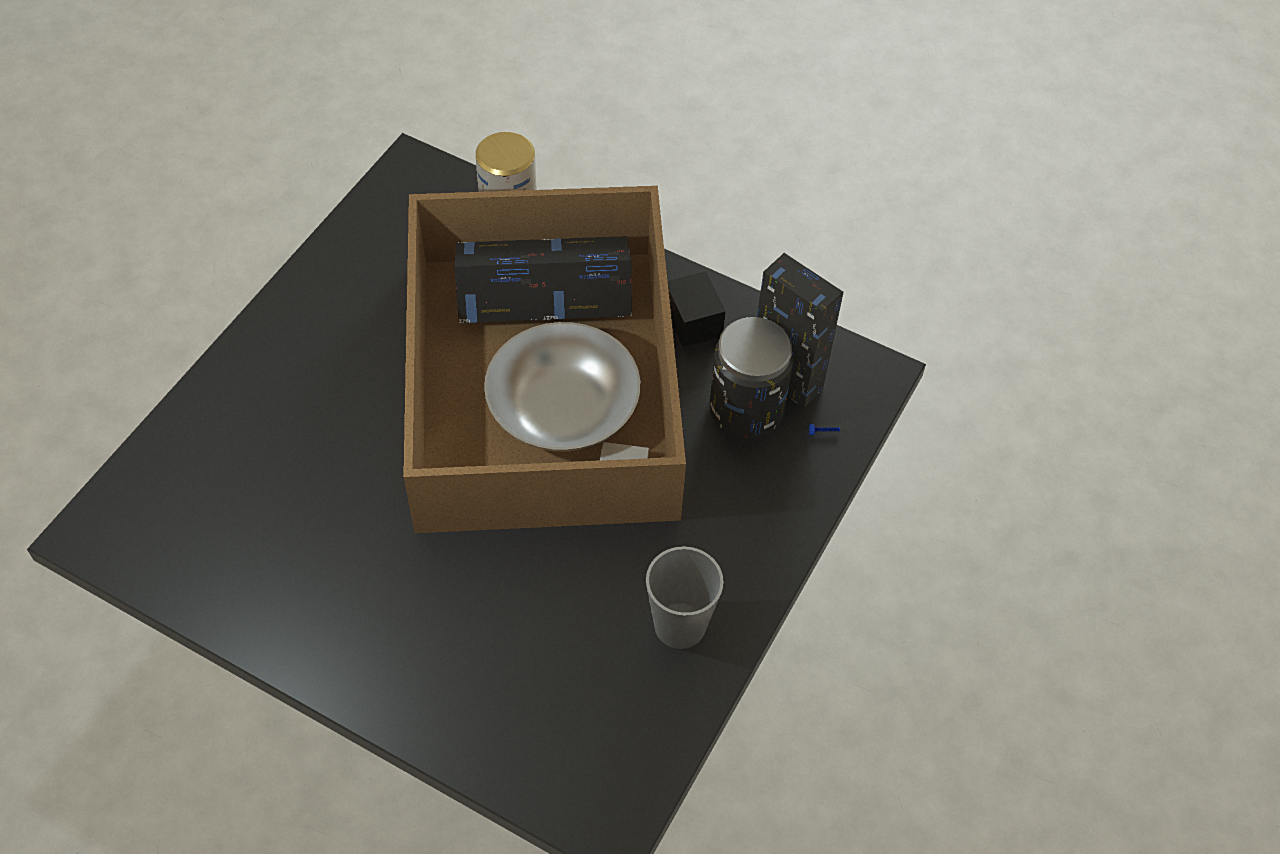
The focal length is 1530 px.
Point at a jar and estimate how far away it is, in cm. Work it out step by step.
Position in the image: (751, 377)
Edge pixels: (743, 437), (758, 317)
Size in the image = sqrt((758 - 743)^2 + (437 - 317)^2) = 121 px
True size ≈ 14.5 cm
Distance = focal length * true size / size in the image = 1530 * 14.5 / 121 = 183.3 cm
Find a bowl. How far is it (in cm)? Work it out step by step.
Position in the image: (562, 386)
Edge pixels: (484, 387), (639, 387)
Size in the image = 639 - 484 = 155 px
True size ≈ 18.1 cm
Distance = focal length * true size / size in the image = 1530 * 18.1 / 155 = 178.7 cm
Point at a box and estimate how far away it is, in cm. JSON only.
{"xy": [802, 321], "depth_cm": 170.9}
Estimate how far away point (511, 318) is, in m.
1.845
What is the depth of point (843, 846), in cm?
242.1
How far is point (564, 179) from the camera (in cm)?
319.4
